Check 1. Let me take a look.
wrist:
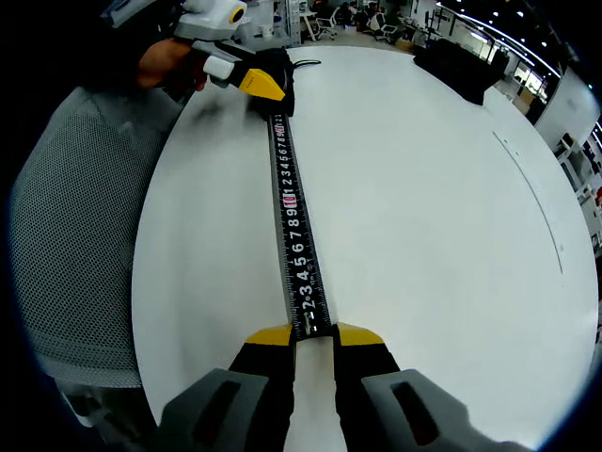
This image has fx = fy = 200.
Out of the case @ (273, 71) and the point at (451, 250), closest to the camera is the point at (451, 250).
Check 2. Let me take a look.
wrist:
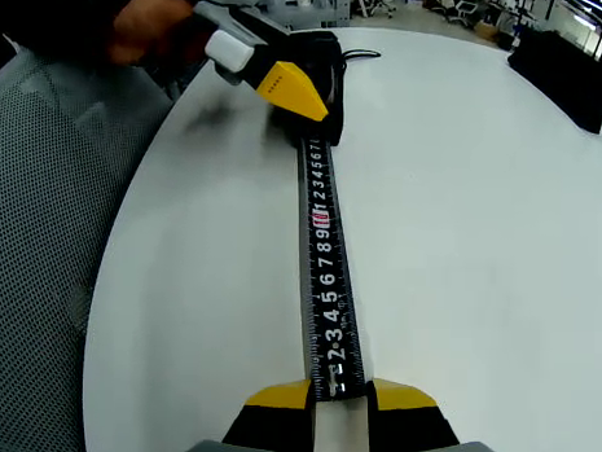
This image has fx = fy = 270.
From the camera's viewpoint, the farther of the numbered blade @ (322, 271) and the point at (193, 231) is the point at (193, 231).
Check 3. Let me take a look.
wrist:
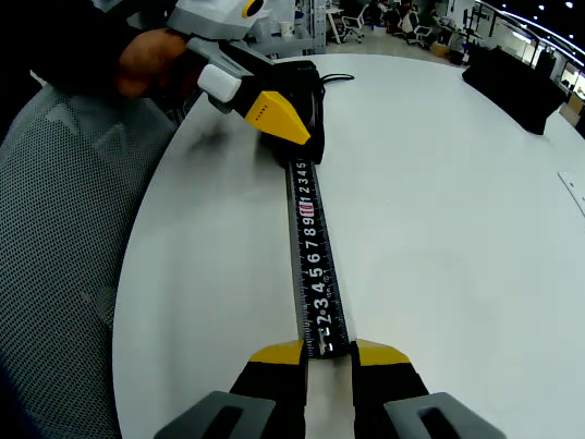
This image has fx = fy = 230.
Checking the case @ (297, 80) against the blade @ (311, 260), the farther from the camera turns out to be the case.
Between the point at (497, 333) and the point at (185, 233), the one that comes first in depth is the point at (497, 333).
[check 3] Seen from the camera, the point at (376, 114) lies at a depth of 26 centimeters.
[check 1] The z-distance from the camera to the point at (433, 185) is 17 centimeters.
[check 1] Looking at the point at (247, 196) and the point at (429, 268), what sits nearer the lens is the point at (429, 268).
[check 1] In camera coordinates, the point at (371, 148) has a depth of 19 centimeters.
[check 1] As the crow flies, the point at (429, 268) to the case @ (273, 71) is 25 centimeters.
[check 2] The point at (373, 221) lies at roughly 17 centimeters from the camera.
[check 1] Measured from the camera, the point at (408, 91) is 26 centimeters away.
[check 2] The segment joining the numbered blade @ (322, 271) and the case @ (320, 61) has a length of 15 centimeters.
